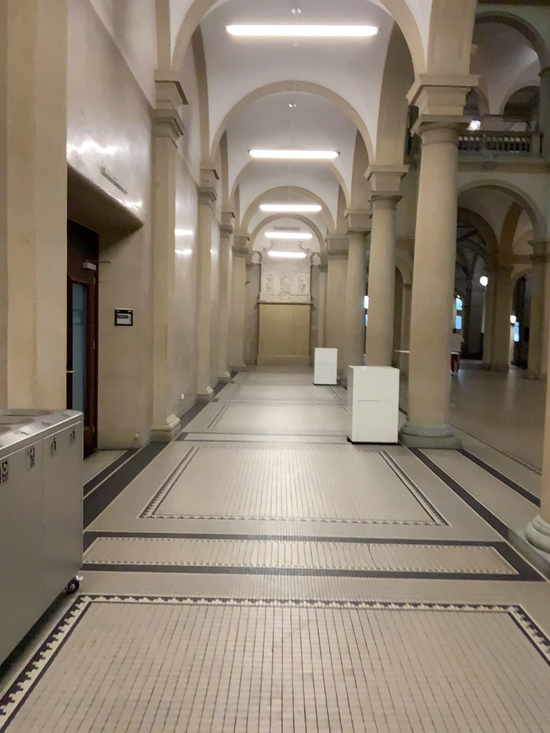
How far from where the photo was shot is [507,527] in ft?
15.0

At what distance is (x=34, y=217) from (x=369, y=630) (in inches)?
119

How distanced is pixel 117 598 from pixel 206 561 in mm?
722

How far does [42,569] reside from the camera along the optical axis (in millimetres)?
2902

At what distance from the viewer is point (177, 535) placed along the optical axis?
438cm

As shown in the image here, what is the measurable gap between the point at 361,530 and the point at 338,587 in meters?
1.03

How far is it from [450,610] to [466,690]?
0.75 m

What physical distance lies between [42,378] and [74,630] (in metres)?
1.56

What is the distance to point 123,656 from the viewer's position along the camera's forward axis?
9.04 ft

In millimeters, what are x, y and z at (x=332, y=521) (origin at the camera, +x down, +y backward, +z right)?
(1213, -4715, 434)

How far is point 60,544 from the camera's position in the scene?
3.27 metres

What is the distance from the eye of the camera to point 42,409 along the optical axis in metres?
3.42

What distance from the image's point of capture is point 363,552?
4.12 metres

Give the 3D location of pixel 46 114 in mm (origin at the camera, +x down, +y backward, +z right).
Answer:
(-1562, -3809, -1439)

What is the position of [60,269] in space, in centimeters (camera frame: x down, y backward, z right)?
(-59, -380, -135)

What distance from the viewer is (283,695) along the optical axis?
97.6 inches

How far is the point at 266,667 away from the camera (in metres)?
2.69
